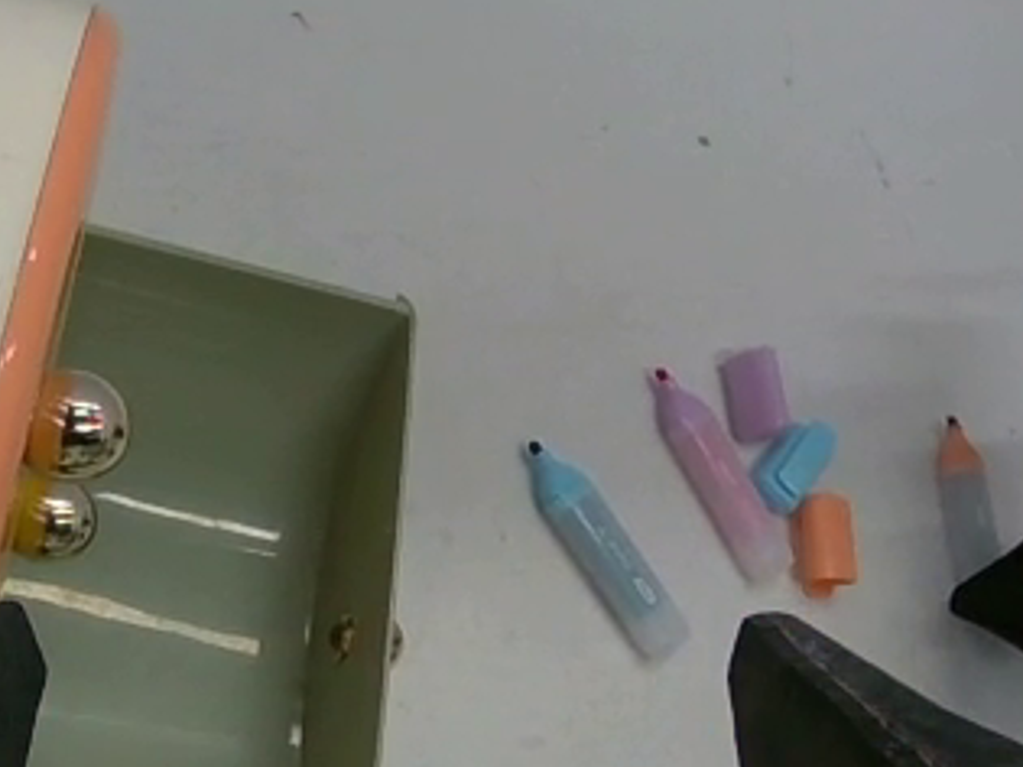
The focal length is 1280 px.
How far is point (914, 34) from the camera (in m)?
0.704
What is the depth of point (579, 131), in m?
0.594
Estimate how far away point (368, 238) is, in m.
0.535
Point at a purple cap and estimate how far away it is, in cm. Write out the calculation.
Pixel: (755, 398)
Endpoints: (746, 349), (761, 438)
Apparent size = √((761 − 746)² + (438 − 349)²) = 90 px
Real size ≈ 4.1 cm
Depth = focal length × real size / apparent size = 1280 × 4.1 / 90 = 58.3 cm
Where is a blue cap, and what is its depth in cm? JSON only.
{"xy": [797, 456], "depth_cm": 57.1}
